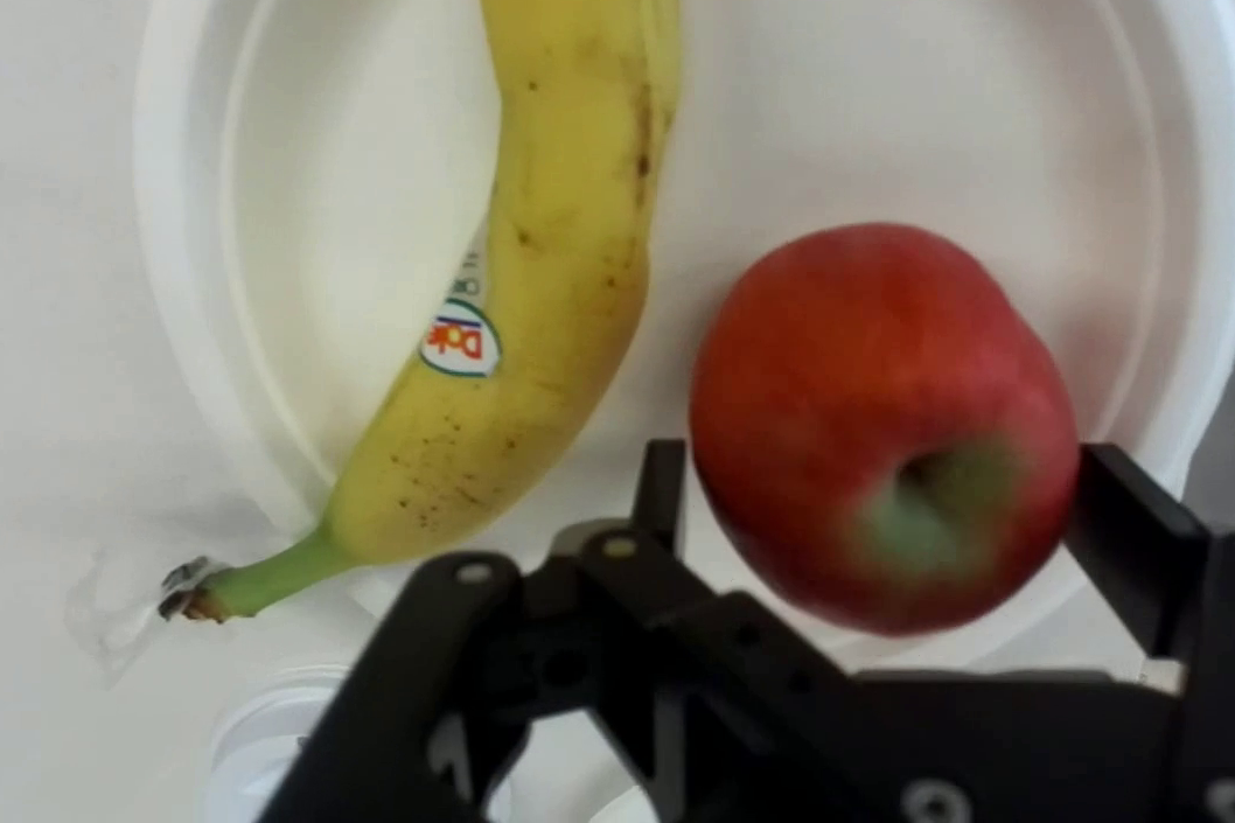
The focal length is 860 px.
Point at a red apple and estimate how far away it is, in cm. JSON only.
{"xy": [865, 334], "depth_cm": 13.6}
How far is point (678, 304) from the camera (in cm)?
19.0
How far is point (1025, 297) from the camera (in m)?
0.184
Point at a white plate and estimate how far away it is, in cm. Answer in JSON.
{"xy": [900, 112], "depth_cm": 17.1}
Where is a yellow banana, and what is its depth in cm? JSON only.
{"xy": [573, 239], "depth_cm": 15.7}
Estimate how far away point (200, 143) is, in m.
0.165
